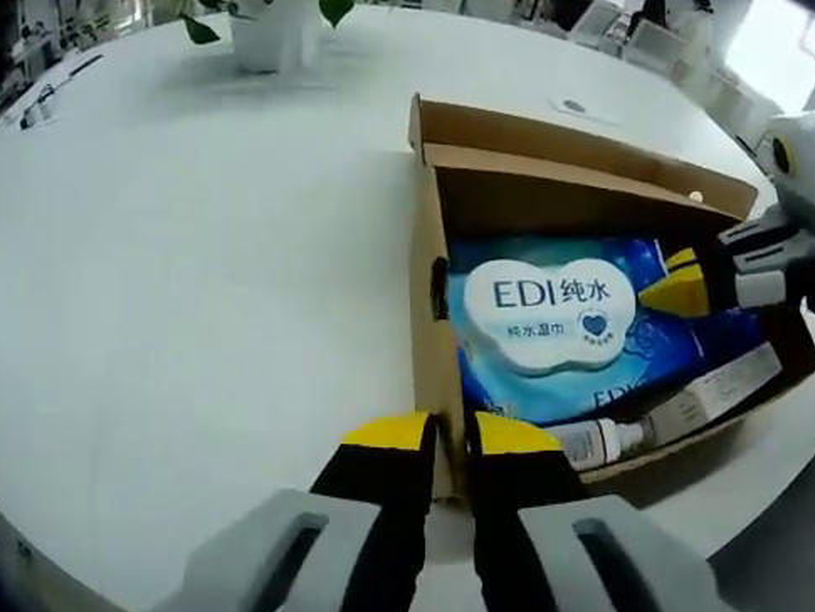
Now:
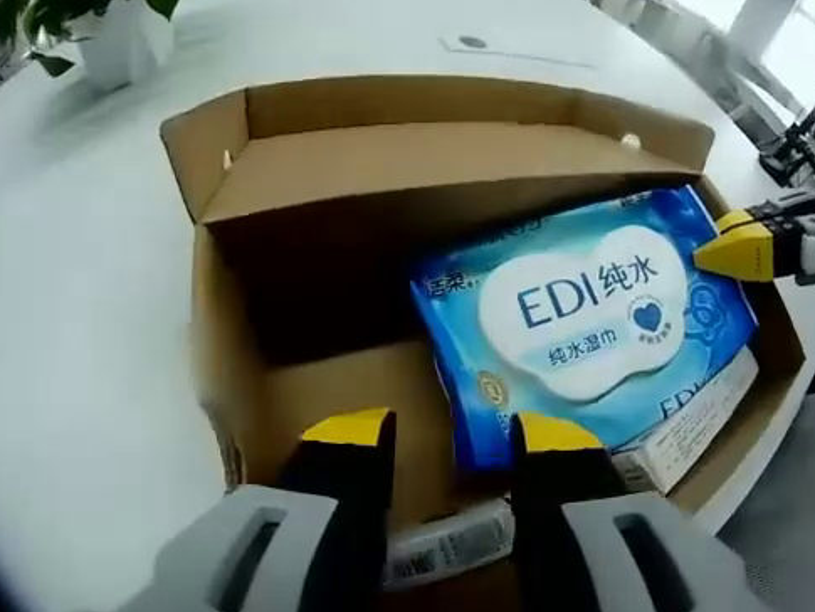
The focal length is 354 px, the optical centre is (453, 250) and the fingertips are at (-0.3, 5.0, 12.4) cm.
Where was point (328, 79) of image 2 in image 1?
[479, 110]
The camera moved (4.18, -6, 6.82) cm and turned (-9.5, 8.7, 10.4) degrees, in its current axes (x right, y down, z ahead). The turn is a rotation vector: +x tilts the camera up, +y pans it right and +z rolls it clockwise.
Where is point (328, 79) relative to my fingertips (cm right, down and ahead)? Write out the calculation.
Same point in image 1: (479, 110)
Lens distortion: too large to triangulate
Depth ≈ 22.1 cm
Right of the camera ≈ -9.0 cm
Down from the camera ≈ -12.2 cm
Offset = (right, down, depth) - fingertips = (-9.0, -12.2, 22.1) - (-0.3, 5.0, 12.4) = (-8.7, -17.2, 9.7) cm
If I closed now, would that point be between the fingertips? no
